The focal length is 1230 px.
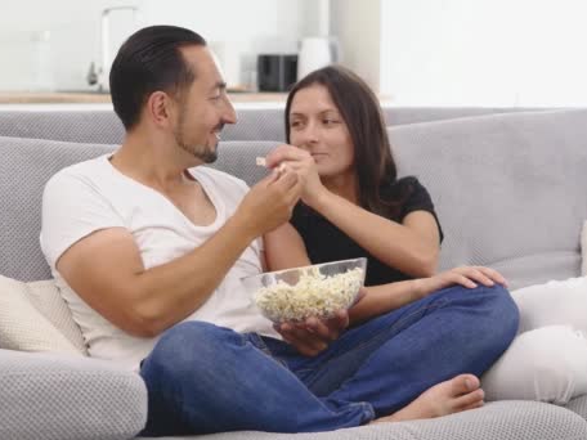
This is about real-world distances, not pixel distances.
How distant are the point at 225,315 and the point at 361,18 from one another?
3949 mm

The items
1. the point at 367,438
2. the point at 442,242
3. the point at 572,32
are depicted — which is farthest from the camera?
the point at 572,32

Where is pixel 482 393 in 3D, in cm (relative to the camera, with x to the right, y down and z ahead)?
(31, 28, 200)

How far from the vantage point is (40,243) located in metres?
2.18

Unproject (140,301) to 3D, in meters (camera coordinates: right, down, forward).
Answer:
(-0.25, 0.13, 2.01)

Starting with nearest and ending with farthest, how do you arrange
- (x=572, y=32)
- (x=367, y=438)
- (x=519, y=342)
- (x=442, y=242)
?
(x=367, y=438) < (x=519, y=342) < (x=442, y=242) < (x=572, y=32)

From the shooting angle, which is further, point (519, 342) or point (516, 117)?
point (516, 117)

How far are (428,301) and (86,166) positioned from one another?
649mm

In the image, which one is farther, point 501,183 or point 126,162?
point 501,183

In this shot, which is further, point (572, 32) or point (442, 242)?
point (572, 32)

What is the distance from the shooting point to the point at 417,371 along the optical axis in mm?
2043

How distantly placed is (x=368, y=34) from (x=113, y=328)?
13.1ft

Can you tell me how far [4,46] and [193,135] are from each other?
3.39 m

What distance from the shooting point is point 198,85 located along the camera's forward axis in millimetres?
2291

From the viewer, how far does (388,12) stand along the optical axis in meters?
5.75

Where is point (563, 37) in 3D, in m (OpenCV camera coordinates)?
(1.17, -0.79, 5.33)

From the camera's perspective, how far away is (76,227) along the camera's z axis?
6.75ft

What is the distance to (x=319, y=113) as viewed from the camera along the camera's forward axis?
8.21 feet

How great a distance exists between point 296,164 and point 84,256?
0.49m

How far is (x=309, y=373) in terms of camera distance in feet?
7.11

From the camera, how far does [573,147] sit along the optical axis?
3.10 metres

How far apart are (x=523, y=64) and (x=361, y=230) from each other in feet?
11.1

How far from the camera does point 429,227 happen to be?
2454mm
